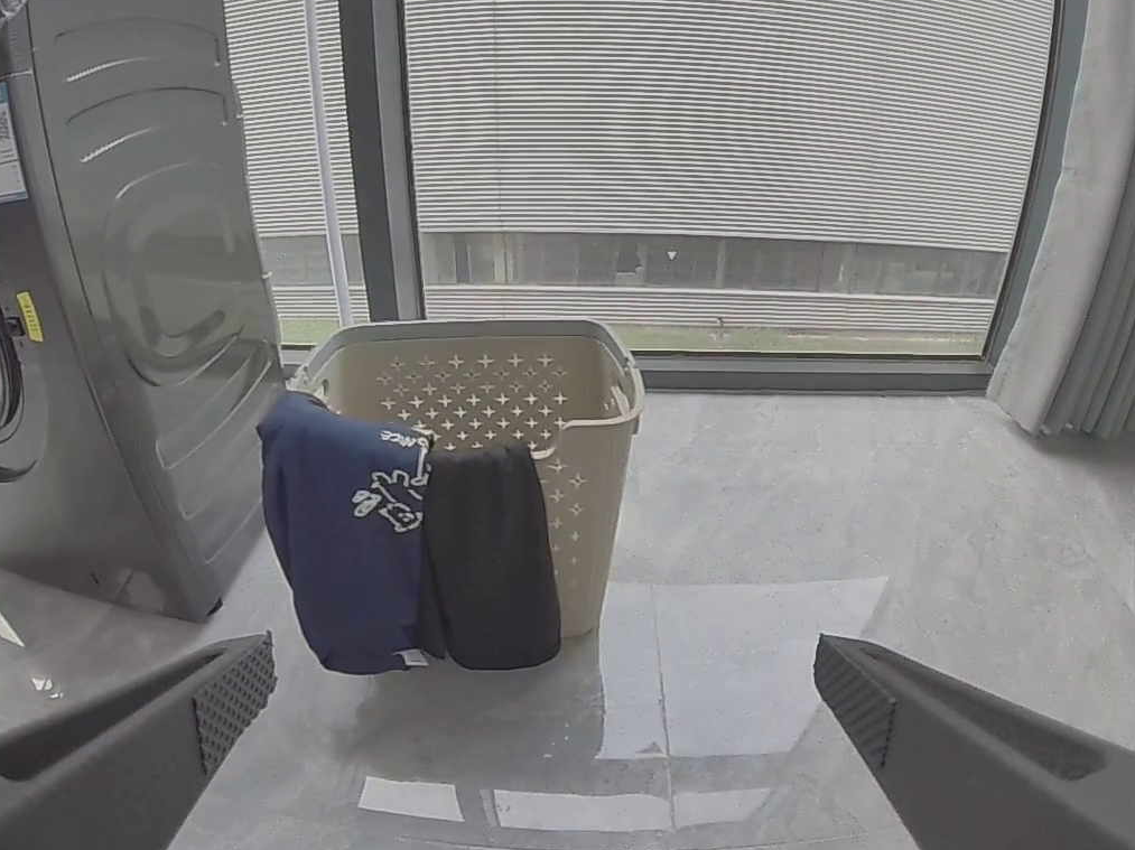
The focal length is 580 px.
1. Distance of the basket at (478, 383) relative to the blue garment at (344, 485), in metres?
Around 0.304m, point to point.
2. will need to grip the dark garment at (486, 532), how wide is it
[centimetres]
Close to 12.9cm.
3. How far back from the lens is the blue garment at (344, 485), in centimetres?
The camera is 52.0cm from the blue garment at (344, 485).
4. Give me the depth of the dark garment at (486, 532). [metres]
Approximately 0.559m.
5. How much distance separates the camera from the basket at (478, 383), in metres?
The camera is 0.795m from the basket at (478, 383).
